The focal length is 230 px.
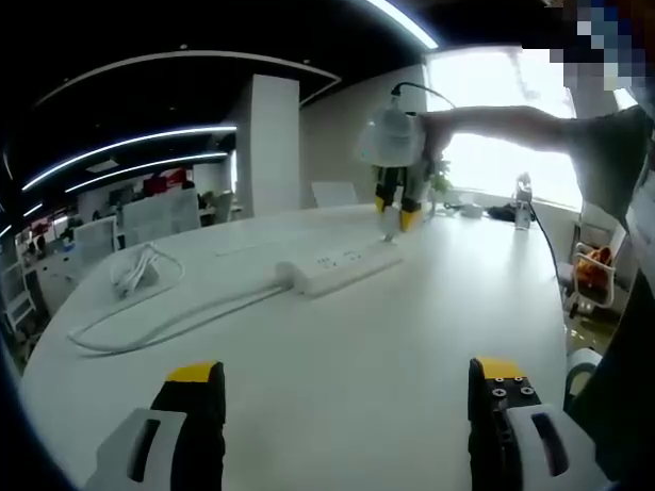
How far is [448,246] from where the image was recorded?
413 millimetres

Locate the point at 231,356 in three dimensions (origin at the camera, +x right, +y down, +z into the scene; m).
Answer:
(-0.076, 0.085, 0.149)

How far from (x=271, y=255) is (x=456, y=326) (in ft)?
0.999

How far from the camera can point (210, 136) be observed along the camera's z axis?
12.023ft

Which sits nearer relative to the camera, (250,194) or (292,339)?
(292,339)

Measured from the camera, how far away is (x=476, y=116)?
0.718 ft

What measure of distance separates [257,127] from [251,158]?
0.423m

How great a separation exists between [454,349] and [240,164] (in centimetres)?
322.6

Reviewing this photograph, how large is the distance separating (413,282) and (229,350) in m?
0.219

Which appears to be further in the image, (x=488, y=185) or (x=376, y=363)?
(x=488, y=185)

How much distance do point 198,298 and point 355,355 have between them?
194 mm

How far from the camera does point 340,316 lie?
0.668 ft

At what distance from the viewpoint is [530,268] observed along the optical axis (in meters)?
0.275

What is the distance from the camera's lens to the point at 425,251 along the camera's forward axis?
1.250 ft

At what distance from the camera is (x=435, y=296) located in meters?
0.227

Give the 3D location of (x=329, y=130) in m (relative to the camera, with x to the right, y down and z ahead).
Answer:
(0.013, -1.598, 2.844)

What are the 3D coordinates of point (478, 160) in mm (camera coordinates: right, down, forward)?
(1471, -867, 1742)

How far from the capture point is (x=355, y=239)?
468 mm

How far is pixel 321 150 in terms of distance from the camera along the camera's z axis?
3027 mm

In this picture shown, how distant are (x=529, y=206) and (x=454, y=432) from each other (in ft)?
2.978

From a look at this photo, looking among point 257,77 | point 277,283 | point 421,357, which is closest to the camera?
point 421,357

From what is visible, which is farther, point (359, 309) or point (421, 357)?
point (359, 309)

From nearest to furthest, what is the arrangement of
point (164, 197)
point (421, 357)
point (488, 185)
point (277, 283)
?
point (421, 357)
point (277, 283)
point (164, 197)
point (488, 185)
